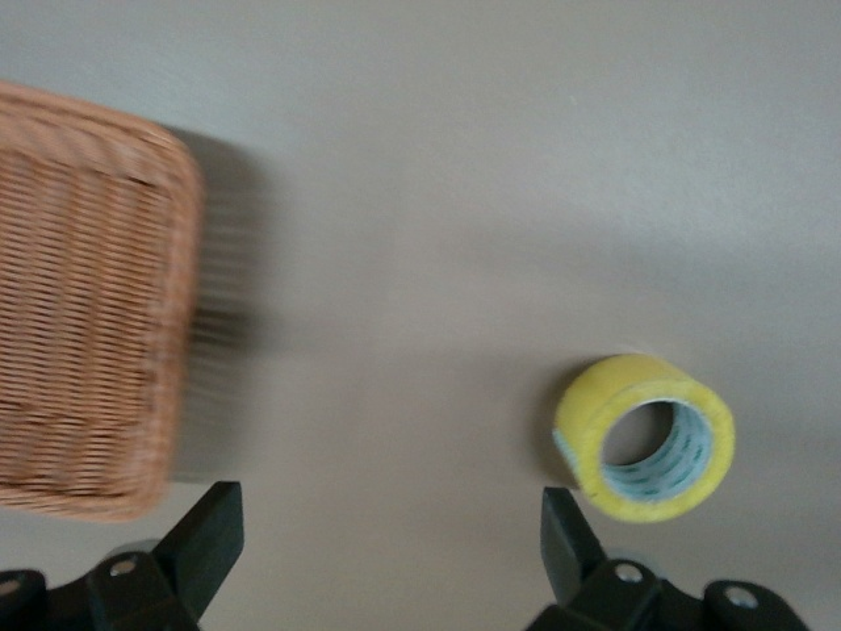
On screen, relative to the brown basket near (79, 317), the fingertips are lower.
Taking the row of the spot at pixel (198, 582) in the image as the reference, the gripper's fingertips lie above it.
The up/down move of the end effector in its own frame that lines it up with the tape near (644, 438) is 2.0 in down.
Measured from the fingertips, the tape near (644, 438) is 11.7 in away.
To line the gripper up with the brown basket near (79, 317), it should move 8.7 in to the left and 1.9 in up.
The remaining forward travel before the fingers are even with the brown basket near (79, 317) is 7.0 in.
